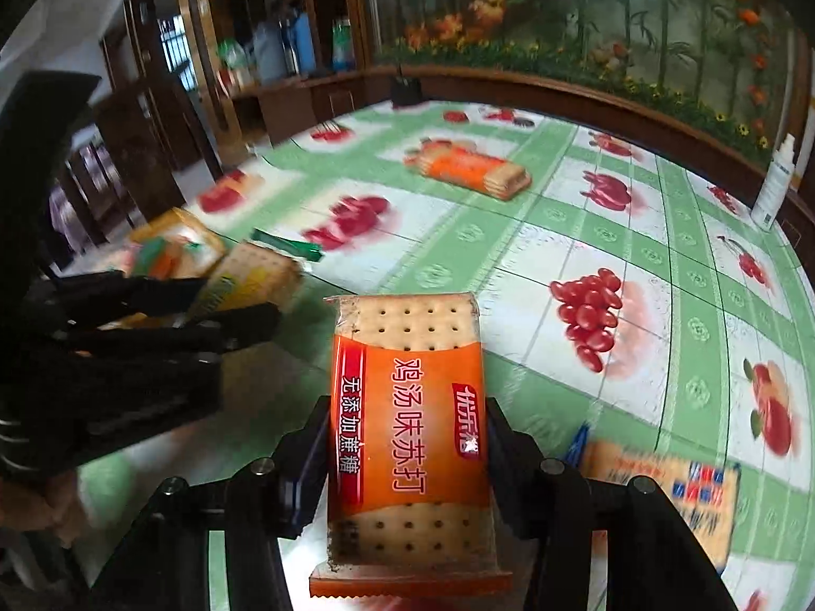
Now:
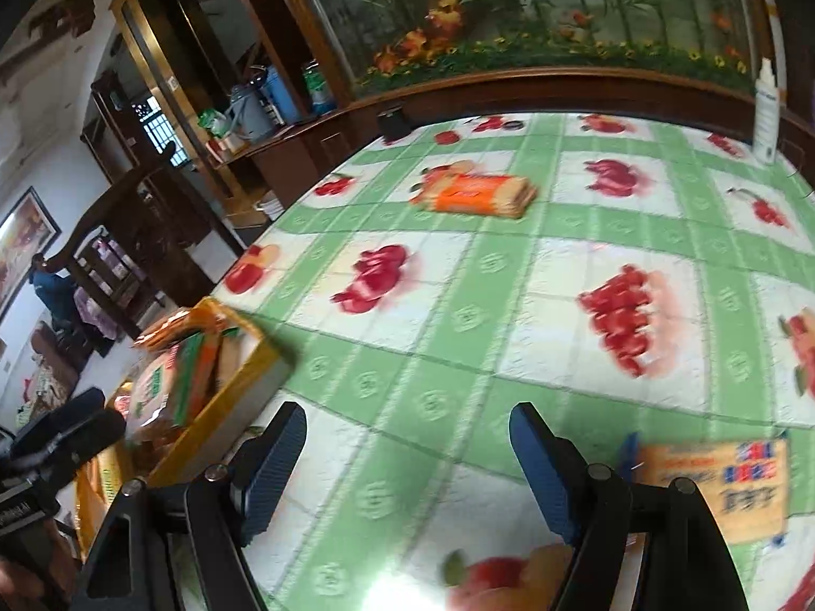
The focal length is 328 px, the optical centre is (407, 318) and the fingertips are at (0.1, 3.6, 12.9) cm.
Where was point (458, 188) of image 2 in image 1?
[453, 159]
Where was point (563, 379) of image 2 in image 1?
[517, 356]
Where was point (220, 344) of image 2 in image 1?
[179, 256]
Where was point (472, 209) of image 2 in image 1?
[462, 181]
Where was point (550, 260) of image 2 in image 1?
[528, 245]
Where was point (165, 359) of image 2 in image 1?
[123, 255]
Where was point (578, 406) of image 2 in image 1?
[530, 385]
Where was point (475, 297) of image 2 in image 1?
[446, 260]
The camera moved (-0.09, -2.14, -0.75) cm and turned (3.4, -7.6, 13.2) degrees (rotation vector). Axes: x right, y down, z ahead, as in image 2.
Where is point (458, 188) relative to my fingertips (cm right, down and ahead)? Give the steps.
In image 1: (453, 159)
Lens distortion: too large to triangulate
Estimated depth ≈ 30.5 cm
Right of the camera ≈ 5.1 cm
Down from the camera ≈ -13.0 cm
From the fingertips = (right, down, depth) - fingertips = (5.1, -13.0, 30.5) - (0.1, 3.6, 12.9) = (5.0, -16.6, 17.6) cm
Would closing now pinch that exact spot? no
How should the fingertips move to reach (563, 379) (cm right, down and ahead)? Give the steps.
In image 1: (517, 356)
Lens distortion: too large to triangulate
Estimated depth ≈ 17.1 cm
Right of the camera ≈ 9.0 cm
Down from the camera ≈ 3.5 cm
From the fingertips = (right, down, depth) - fingertips = (9.0, 3.5, 17.1) - (0.1, 3.6, 12.9) = (8.9, -0.1, 4.2) cm
Would closing now pinch that exact spot? no
